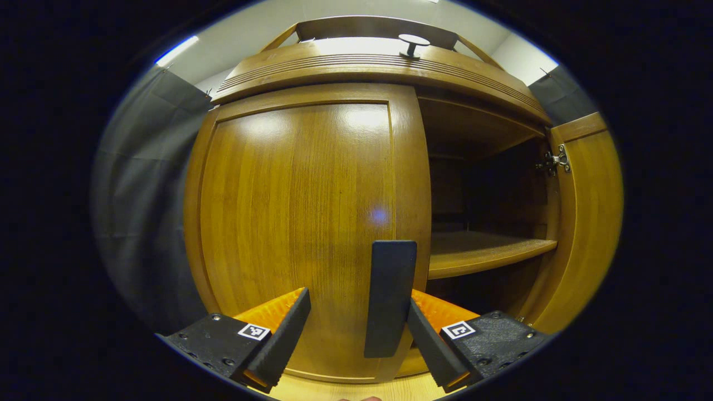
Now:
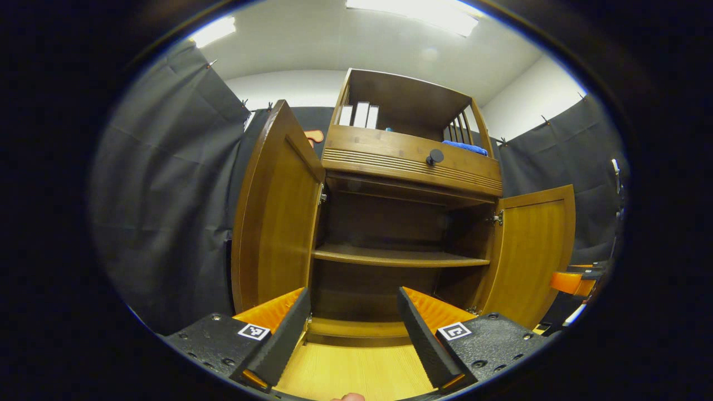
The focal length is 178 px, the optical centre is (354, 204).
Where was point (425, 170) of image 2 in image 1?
[403, 63]
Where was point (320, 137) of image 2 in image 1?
hidden
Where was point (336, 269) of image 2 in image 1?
hidden
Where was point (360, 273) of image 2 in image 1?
hidden
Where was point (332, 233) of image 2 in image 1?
hidden
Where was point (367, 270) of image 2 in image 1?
hidden
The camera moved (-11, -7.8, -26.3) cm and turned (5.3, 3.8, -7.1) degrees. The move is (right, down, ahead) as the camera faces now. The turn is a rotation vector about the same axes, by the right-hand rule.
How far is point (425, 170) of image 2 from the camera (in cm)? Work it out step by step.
Match in image 1: (403, 63)
Lens distortion: too large to triangulate
Estimated depth ≈ 43.1 cm
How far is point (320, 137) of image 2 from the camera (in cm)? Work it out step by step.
Match in image 1: hidden, so can't triangulate
Estimated depth ≈ 100.4 cm
